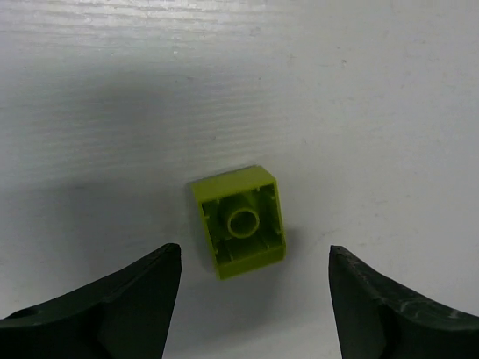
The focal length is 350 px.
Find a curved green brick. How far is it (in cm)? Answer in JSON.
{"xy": [238, 202], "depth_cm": 13.6}
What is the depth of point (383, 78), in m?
0.16
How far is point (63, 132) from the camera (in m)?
0.12
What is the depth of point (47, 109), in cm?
11.9
